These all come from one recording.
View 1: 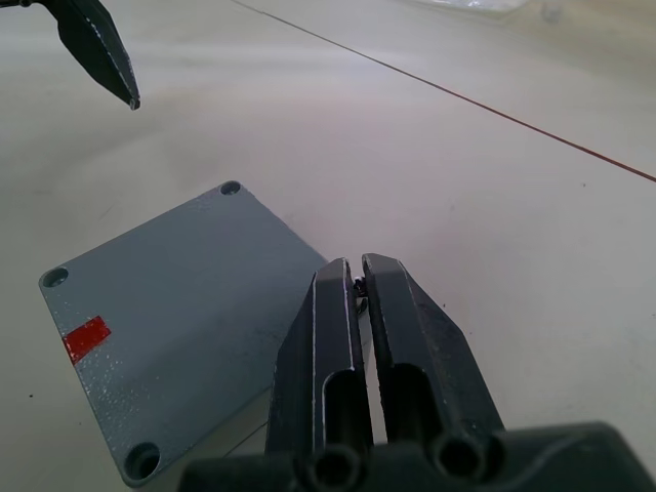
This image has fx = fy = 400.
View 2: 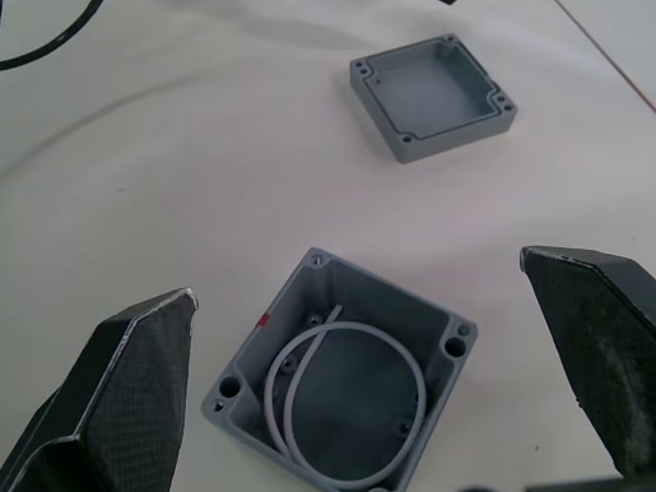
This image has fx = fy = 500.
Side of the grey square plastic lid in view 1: left.
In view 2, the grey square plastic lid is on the right.
